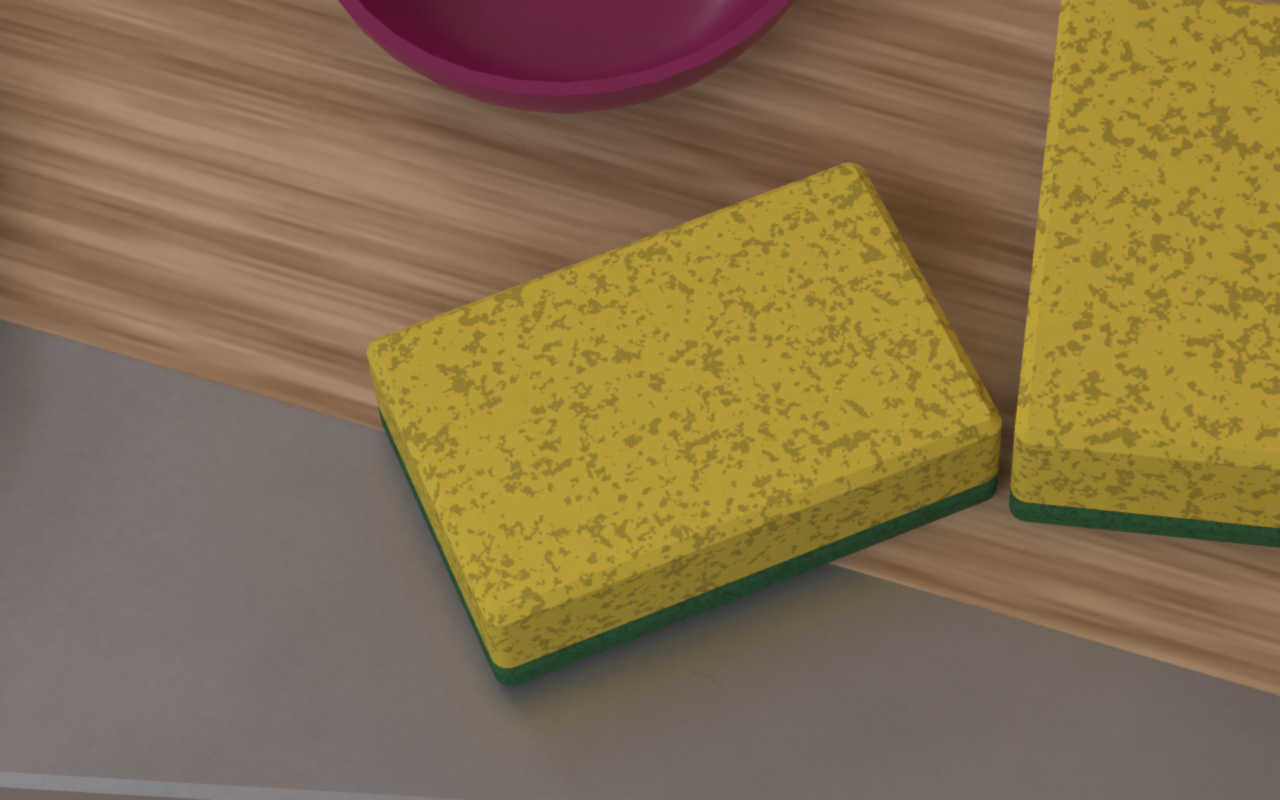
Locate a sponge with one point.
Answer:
[684,421]

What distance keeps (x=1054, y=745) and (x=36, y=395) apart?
197mm

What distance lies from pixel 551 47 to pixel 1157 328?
13.9 centimetres

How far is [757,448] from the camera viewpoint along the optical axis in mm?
633

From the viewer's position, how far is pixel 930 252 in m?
0.68

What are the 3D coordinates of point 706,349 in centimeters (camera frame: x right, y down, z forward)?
(1.2, -0.9, 64.3)

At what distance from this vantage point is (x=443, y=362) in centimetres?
64.5

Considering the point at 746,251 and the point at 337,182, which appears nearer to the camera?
the point at 746,251

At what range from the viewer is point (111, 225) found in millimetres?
694

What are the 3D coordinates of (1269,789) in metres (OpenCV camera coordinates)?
(0.107, 0.066, 0.624)

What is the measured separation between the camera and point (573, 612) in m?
0.62

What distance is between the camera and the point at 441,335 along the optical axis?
2.124 ft

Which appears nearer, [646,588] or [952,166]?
[646,588]

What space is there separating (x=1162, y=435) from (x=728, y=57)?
0.11 meters

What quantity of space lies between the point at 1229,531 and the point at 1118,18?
98 millimetres

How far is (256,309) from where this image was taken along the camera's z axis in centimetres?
68.3

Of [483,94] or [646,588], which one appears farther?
[483,94]

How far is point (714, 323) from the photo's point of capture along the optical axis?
2.120 ft
